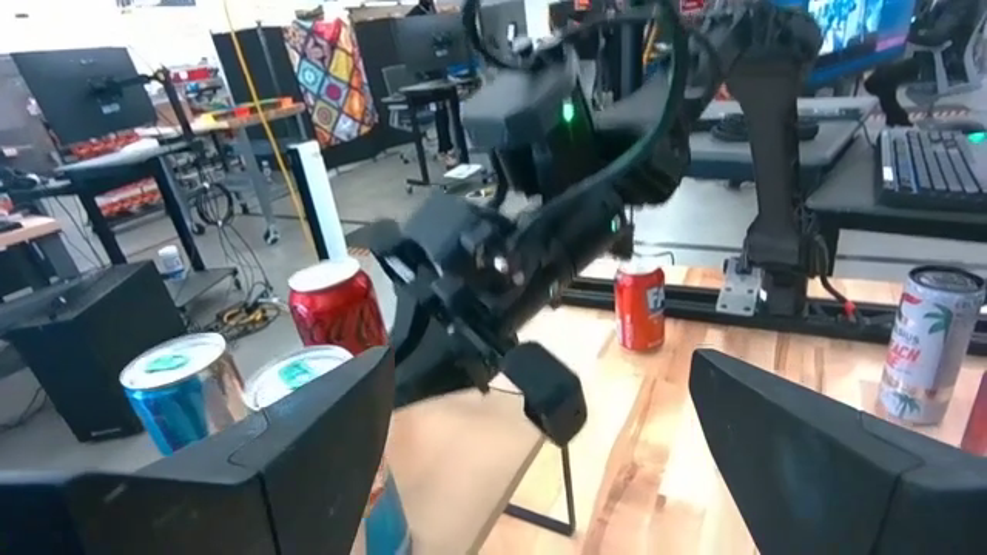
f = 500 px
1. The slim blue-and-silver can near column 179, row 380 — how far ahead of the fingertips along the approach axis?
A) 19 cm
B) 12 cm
B
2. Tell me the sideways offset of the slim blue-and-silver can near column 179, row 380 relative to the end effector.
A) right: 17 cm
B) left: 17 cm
B
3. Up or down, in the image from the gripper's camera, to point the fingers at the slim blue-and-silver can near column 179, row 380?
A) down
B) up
A
